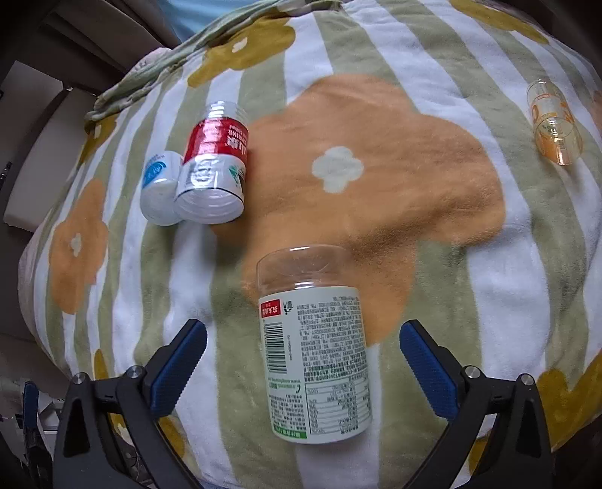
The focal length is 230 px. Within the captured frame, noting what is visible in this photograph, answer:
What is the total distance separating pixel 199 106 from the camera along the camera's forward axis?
0.950 ft

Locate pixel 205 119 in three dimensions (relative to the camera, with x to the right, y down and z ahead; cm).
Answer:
(-9.3, -13.4, 18.4)

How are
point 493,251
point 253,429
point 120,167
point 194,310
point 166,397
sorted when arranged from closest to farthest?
point 166,397 < point 493,251 < point 253,429 < point 194,310 < point 120,167

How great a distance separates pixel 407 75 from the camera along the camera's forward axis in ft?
0.584

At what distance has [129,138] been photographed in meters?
0.350

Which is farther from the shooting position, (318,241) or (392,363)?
(318,241)

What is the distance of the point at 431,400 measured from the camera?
70mm

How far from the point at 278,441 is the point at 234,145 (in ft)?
0.835

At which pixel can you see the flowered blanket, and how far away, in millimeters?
[376, 196], 161 millimeters

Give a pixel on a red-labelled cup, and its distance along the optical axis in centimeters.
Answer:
(216, 166), 17.0 centimeters

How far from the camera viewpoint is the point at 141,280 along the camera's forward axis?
0.777ft

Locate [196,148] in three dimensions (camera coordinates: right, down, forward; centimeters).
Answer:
(-9.2, -9.4, 17.2)

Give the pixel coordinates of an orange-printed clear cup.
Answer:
(553, 124)

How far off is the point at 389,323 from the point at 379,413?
0.064 meters

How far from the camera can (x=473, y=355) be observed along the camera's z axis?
10.9 cm

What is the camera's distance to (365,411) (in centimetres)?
11.1

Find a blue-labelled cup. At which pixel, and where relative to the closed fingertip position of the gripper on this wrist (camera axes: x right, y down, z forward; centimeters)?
(160,188), offset (-13.4, -10.0, 5.4)

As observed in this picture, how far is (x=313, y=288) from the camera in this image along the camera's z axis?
0.123 metres

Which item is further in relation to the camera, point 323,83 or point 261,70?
point 261,70

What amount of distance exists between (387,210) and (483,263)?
8.1cm

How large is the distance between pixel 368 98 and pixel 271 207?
5.97 inches
